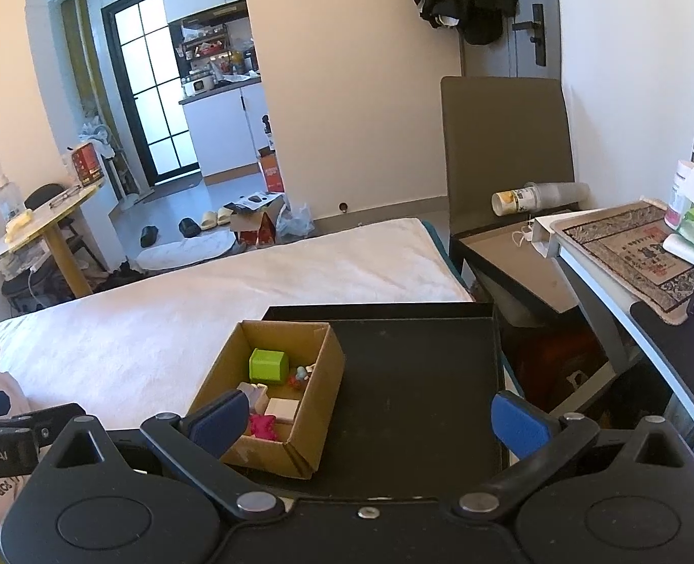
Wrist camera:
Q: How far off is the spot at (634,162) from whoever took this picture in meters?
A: 0.68
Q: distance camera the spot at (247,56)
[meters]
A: 2.62
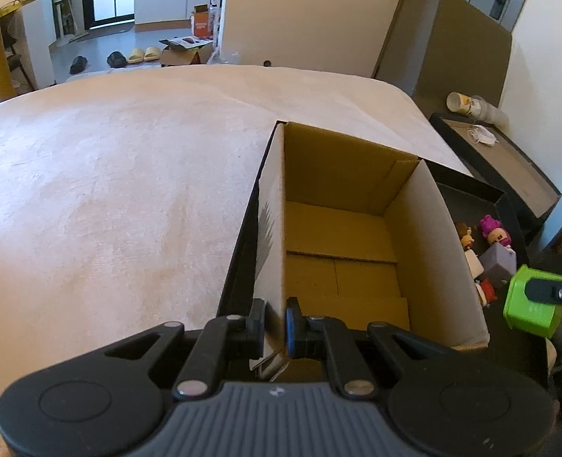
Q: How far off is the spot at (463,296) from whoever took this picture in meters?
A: 0.18
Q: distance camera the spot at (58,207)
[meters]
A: 0.27
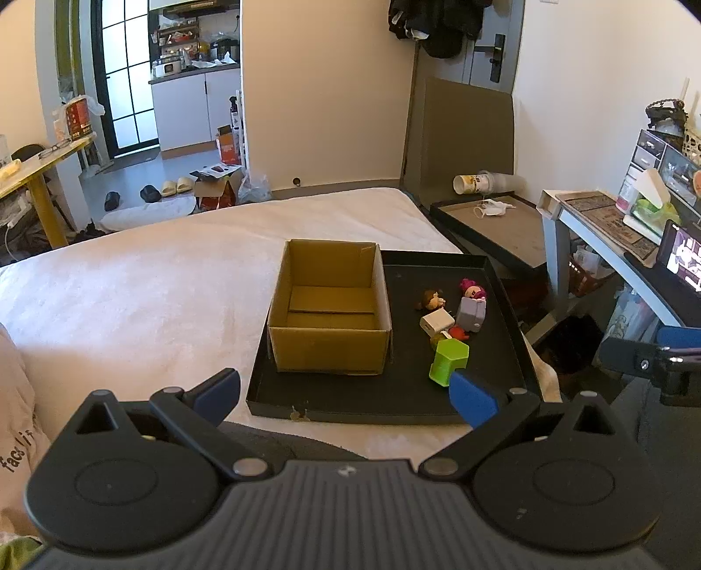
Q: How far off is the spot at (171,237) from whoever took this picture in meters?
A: 0.72
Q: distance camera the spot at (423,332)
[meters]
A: 0.52
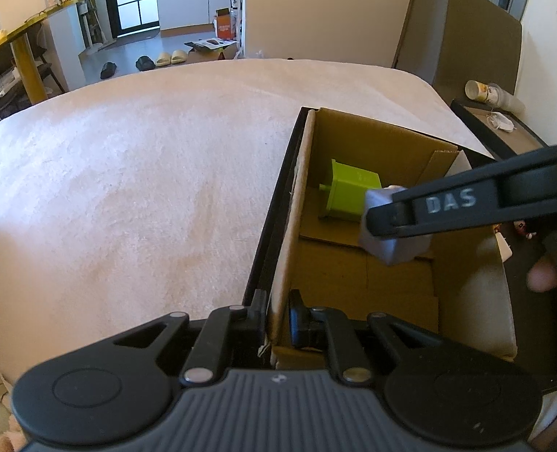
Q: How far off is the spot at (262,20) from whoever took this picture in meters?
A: 1.13
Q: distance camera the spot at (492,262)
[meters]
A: 0.14
